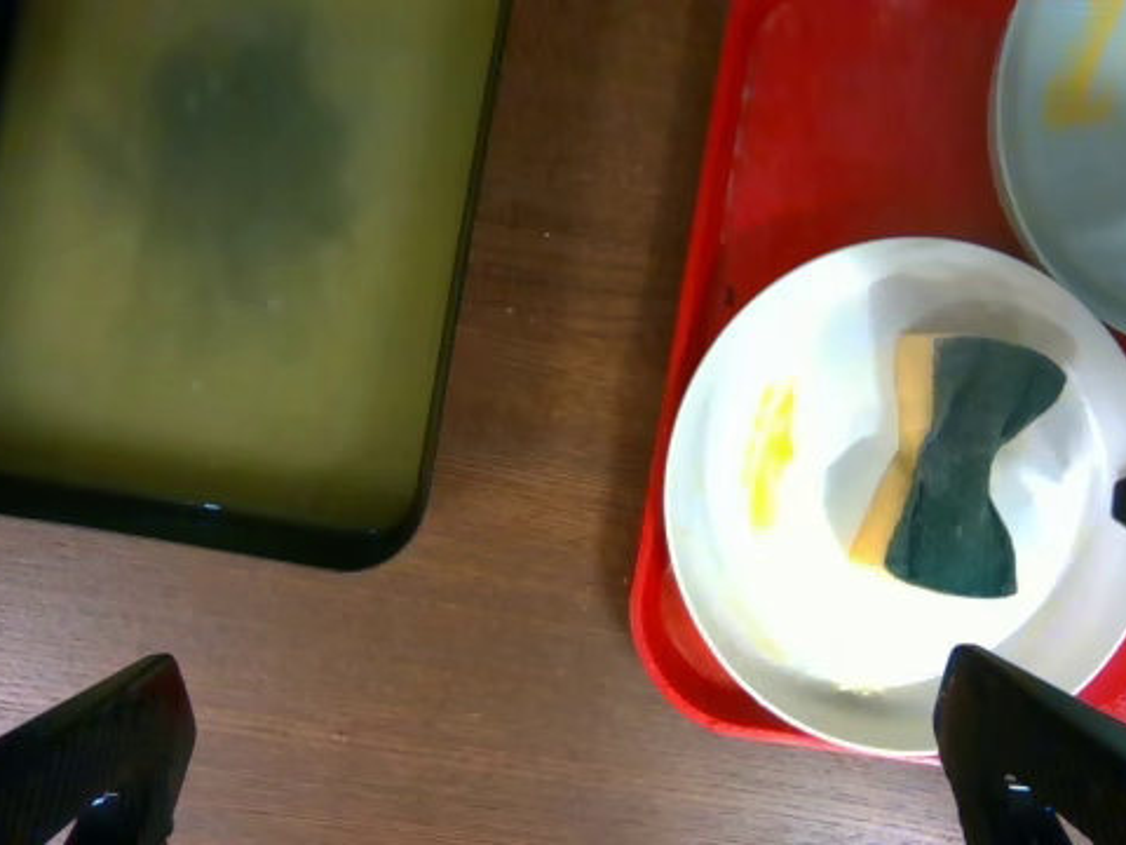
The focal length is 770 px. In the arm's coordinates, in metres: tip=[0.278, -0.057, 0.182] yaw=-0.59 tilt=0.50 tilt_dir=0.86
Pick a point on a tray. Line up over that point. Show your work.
Tray: at (845, 156)
Spot straight below the gripper: (533, 533)
Gap right in the picture ≈ 0.120 m
Gap up in the picture ≈ 0.146 m
Picture right, in the arm's axes = (cos(yaw), sin(yaw)) = (cos(-0.59), sin(-0.59)) = (0.831, -0.556)
Picture up, in the arm's axes = (-sin(yaw), cos(yaw)) = (0.556, 0.831)
Move = gap right × picture right + gap up × picture up = 0.120 × (0.831, -0.556) + 0.146 × (0.556, 0.831) = (0.181, 0.055) m
New position = tip + move = (0.278, -0.057) + (0.181, 0.055) = (0.459, -0.002) m
Distance to move = √(0.181² + 0.055²) = 0.189 m
Lined up already (within 0.02 m)? 0.189 ≥ 0.02, so no
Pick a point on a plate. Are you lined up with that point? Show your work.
Plate: at (831, 637)
Spot straight below the gripper: (533, 533)
Gap right in the picture ≈ 0.115 m
Gap up in the picture ≈ -0.039 m
Picture right, in the arm's axes = (cos(yaw), sin(yaw)) = (cos(-0.59), sin(-0.59)) = (0.831, -0.556)
Picture up, in the arm's axes = (-sin(yaw), cos(yaw)) = (0.556, 0.831)
Move = gap right × picture right + gap up × picture up = 0.115 × (0.831, -0.556) + (-0.039) × (0.556, 0.831) = (0.074, -0.096) m
New position = tip + move = (0.278, -0.057) + (0.074, -0.096) = (0.352, -0.153) m
Distance to move = √(0.074² + (-0.096)²) = 0.121 m
Lined up (within 0.02 m)? 0.121 ≥ 0.02, so no
